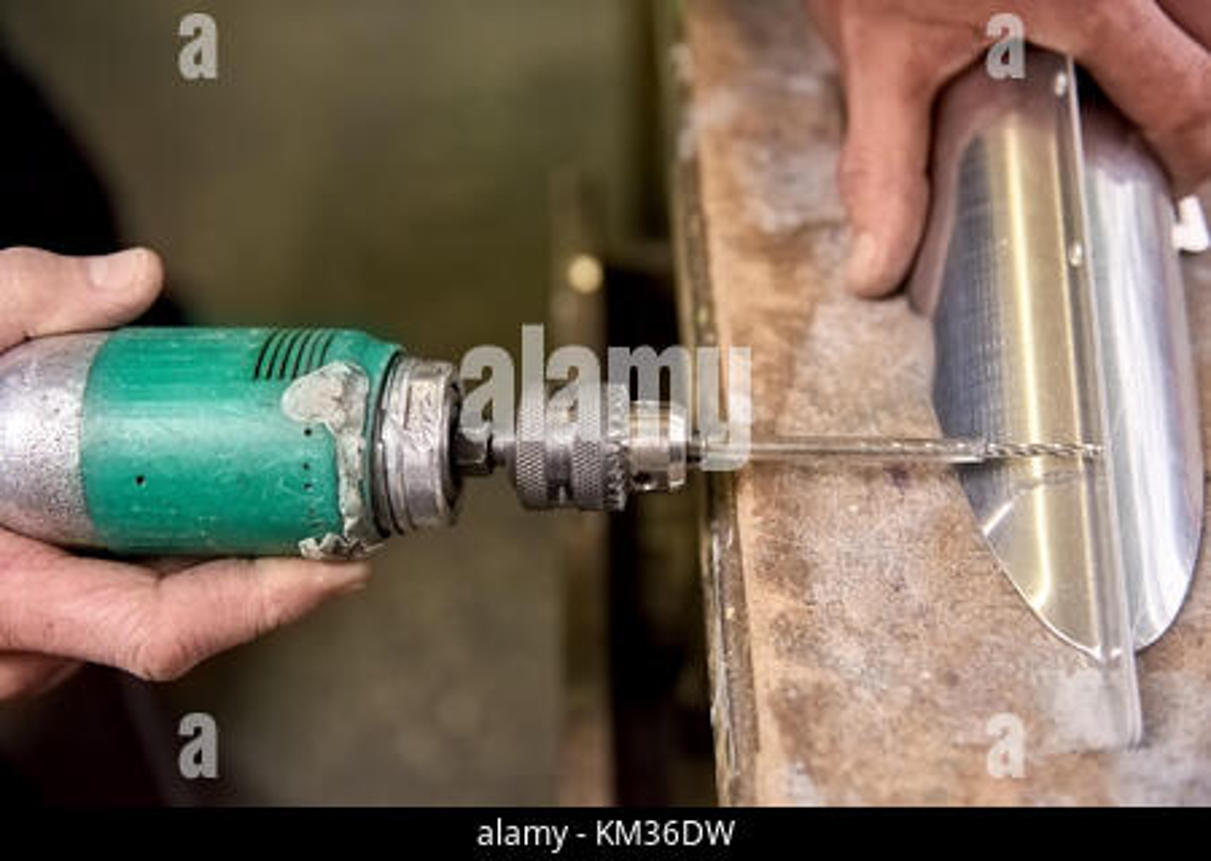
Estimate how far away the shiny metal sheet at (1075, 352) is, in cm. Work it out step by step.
Opposite edges: (1036, 47), (1123, 739)
True span ≈ 18.7 cm
Apparent span = sqrt((1123 - 1036)^2 + (739 - 47)^2) = 697 px
Focal length ≈ 1860 px
Depth = focal length * true span / apparent span = 1860 * 18.7 / 697 = 49.9 cm
